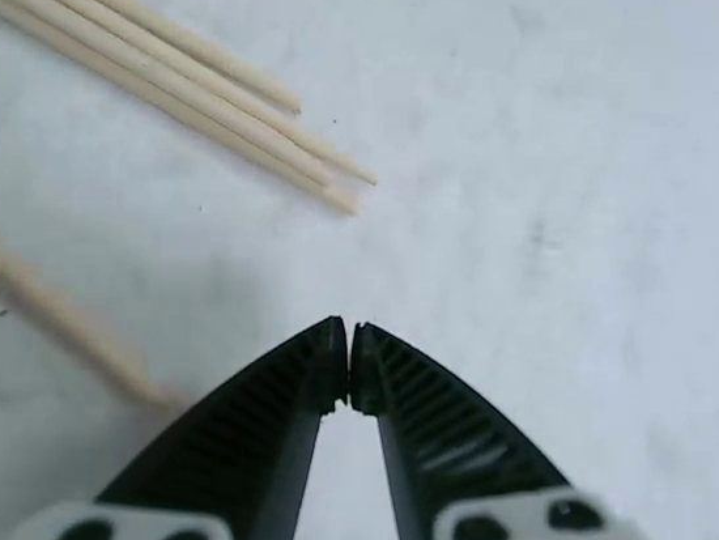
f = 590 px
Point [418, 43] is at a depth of 22.4 cm.
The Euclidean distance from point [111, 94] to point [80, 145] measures 2.0 cm.
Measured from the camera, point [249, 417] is 10.6 cm away.
